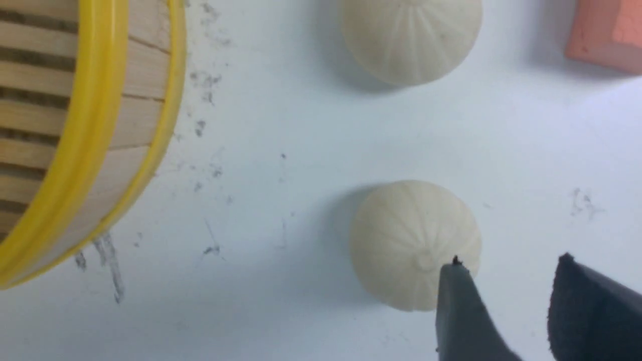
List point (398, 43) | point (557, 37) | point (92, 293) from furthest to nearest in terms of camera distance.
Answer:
point (92, 293) → point (557, 37) → point (398, 43)

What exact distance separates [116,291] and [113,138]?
0.093m

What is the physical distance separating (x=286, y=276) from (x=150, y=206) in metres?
0.067

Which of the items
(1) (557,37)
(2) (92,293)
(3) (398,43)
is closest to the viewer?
(3) (398,43)

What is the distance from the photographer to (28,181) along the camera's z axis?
173 millimetres

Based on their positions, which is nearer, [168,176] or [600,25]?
[600,25]

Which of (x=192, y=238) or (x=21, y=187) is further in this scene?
(x=192, y=238)

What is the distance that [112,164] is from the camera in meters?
0.155

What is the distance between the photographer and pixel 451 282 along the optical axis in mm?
99

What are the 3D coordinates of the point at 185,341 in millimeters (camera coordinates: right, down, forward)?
(-66, 70, 208)

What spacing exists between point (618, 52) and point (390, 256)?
108 mm

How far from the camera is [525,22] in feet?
0.602

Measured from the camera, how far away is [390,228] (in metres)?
0.163

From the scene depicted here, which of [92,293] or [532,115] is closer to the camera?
[532,115]

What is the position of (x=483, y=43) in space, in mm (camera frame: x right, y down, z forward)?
(62, -59, 186)

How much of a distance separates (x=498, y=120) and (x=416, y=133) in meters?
0.034

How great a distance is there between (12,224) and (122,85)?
8.0cm

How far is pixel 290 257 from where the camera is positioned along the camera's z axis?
0.201m

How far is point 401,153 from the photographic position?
0.192m

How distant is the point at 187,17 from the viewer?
192 millimetres

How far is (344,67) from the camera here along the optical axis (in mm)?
190

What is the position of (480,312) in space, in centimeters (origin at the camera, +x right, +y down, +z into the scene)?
(2.9, 2.4, 8.7)

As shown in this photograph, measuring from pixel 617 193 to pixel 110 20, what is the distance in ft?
0.645
